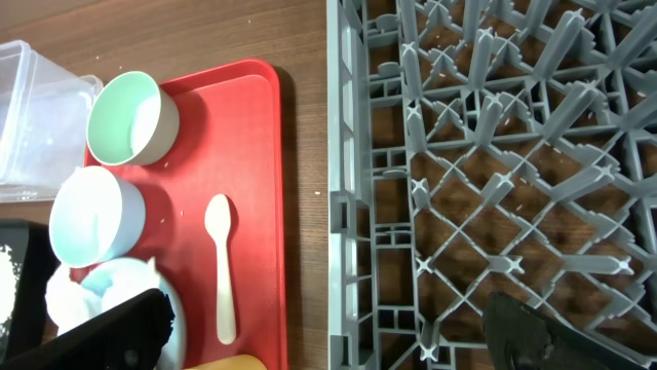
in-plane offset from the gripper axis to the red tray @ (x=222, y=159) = left by 123 mm / down by 65 mm
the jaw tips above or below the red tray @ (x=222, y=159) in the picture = below
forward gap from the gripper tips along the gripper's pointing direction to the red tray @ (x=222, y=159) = 295 mm
